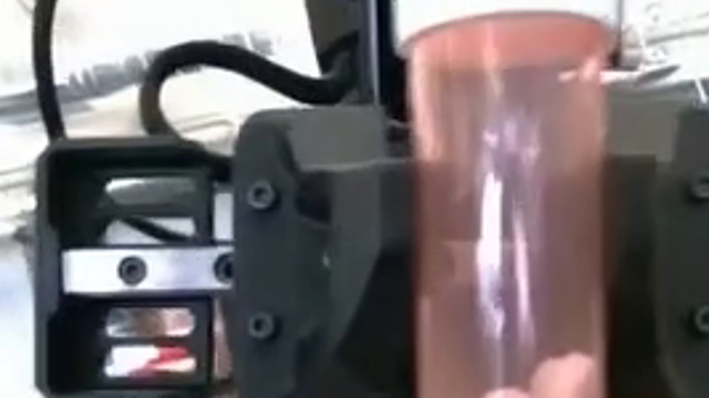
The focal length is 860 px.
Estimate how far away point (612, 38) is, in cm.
10.5
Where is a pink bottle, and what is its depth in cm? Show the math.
Pixel: (511, 9)
Endpoints: (418, 237), (601, 237)
Size in pixels = 601 - 418 = 183 px
Actual size ~ 2.3 cm
Distance from the camera = focal length * actual size / size in pixels = 860 * 2.3 / 183 = 10.8 cm
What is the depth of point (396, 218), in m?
0.111
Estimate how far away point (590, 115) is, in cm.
10.3
